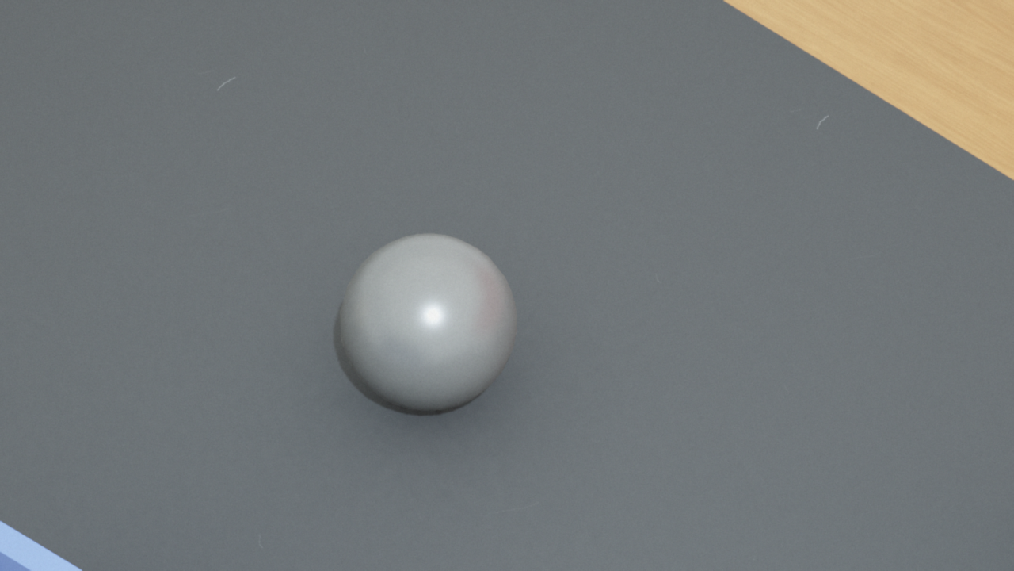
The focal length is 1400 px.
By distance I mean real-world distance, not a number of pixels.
**Kindly provide the distance between the spot at column 477, row 114 and the spot at column 210, row 118.**
about 10.7 centimeters

**What is the true 3D distance from the spot at column 405, row 28 to the spot at column 4, row 513?**
about 27.6 centimeters

**From where the camera stands, is the spot at column 467, row 345 or the spot at column 477, row 114 closer?**
the spot at column 467, row 345

**How far into the scene is the spot at column 482, row 369, counting from the camera?**
about 43.4 centimeters

**If you measured from the camera, would the spot at column 509, row 271 or the spot at column 4, row 513 be closer?**
the spot at column 4, row 513

**From the spot at column 509, row 271, how far is the spot at column 482, row 369?**
about 8.1 centimeters

**Could you estimate how far the spot at column 210, row 118 is from the camera?**
about 56.1 centimeters

